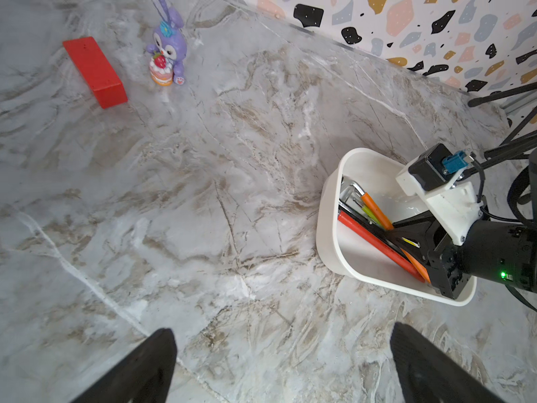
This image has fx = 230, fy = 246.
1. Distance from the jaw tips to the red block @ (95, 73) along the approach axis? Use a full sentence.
The gripper's remaining advance to be level with the red block @ (95, 73) is 20.5 centimetres.
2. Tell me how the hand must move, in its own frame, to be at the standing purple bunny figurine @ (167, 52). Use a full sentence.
Measured from the fingertips in the gripper's frame, the standing purple bunny figurine @ (167, 52) lies 13.3 centimetres left, 12.2 centimetres up and 24.4 centimetres forward.
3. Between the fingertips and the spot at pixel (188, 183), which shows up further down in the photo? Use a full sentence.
In the photo, the fingertips appear further down.
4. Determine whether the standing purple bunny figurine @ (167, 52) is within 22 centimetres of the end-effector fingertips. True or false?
false
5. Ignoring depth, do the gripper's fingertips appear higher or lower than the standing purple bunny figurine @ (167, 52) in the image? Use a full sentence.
In the image, the gripper's fingertips appear lower than the standing purple bunny figurine @ (167, 52).
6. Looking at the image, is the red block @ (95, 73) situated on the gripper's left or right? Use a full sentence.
To grasp the red block @ (95, 73), the jaws have to slide left.
